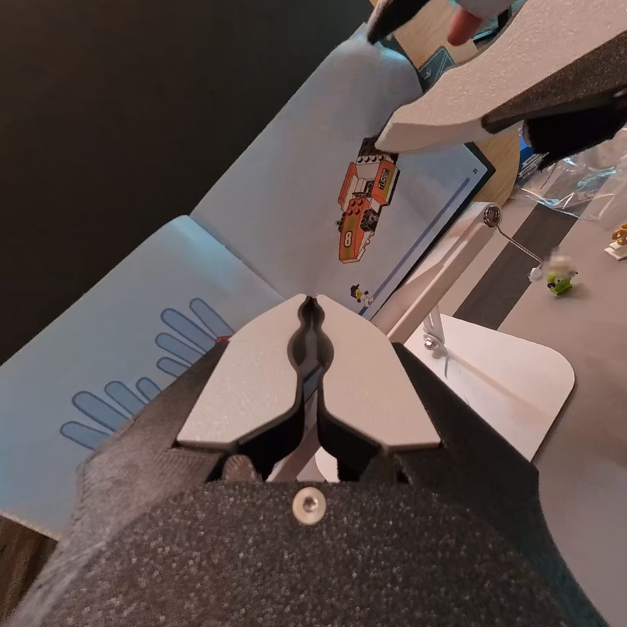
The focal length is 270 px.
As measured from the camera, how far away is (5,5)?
10.2 centimetres

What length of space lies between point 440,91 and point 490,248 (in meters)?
0.287

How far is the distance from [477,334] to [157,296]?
297mm

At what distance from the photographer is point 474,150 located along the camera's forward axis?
158mm

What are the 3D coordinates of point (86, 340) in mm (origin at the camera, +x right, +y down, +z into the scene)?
(-95, 12, 114)

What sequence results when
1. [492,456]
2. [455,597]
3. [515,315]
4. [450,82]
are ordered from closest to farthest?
[455,597]
[492,456]
[450,82]
[515,315]

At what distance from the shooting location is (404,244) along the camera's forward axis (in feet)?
0.490

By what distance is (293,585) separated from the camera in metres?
0.040

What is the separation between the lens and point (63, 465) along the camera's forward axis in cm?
11.7

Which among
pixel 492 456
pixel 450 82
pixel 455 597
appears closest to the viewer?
pixel 455 597

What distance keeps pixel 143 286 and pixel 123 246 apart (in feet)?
0.065

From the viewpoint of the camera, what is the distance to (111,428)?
0.119 metres

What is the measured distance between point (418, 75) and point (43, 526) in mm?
283

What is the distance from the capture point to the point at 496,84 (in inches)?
3.87

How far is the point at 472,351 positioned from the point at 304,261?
23.1 centimetres

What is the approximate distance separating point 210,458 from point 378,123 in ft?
0.536

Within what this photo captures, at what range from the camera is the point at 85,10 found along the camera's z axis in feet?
0.355

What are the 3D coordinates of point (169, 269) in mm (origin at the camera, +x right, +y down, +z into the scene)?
(-61, -19, 116)

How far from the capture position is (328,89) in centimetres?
13.4

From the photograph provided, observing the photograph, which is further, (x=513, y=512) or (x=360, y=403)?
(x=360, y=403)

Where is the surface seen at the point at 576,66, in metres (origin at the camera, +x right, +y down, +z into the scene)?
(0.080, -0.075, 0.084)

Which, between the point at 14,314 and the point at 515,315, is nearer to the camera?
the point at 14,314
